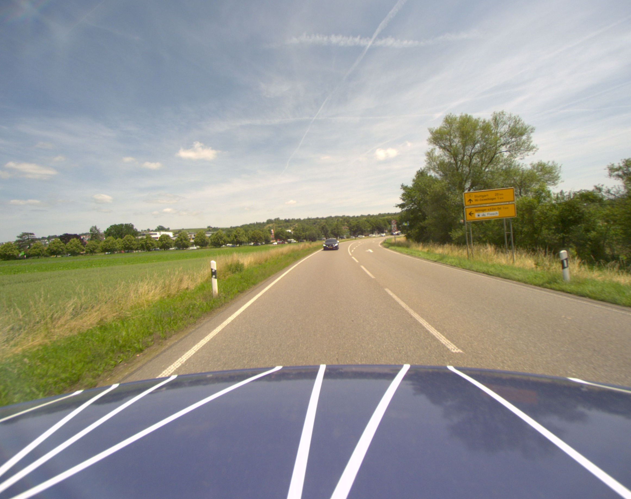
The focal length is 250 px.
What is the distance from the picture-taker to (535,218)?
16159 mm

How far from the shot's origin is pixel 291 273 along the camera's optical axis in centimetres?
1211

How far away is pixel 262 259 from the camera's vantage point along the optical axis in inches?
586

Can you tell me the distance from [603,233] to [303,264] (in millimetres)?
16872

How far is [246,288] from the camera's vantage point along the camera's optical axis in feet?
27.6

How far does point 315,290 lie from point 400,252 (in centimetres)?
1634

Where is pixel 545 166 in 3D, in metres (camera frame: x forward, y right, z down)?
(26.95, 26.14, -9.40)

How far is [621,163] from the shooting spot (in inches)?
519

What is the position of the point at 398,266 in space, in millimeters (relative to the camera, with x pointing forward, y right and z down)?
(13158, 4486, 888)

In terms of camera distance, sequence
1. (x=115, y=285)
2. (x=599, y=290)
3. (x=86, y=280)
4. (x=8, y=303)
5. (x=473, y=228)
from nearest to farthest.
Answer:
(x=599, y=290), (x=8, y=303), (x=115, y=285), (x=86, y=280), (x=473, y=228)

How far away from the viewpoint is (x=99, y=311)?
19.7 ft

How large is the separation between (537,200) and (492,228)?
461 centimetres

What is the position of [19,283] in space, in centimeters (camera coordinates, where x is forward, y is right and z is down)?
(1487, -1689, 192)

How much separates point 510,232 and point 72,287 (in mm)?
27110

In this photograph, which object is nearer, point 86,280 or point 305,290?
point 305,290

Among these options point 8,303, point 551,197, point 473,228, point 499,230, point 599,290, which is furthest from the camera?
point 473,228

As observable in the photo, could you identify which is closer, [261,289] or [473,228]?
[261,289]

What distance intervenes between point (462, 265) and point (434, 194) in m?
17.2

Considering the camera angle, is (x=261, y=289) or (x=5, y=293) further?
(x=5, y=293)

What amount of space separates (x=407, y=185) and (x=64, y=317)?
46.7m

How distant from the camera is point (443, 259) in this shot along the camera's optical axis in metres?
13.8

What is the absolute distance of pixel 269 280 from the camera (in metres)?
10.4

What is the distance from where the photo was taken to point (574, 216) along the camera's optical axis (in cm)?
1472
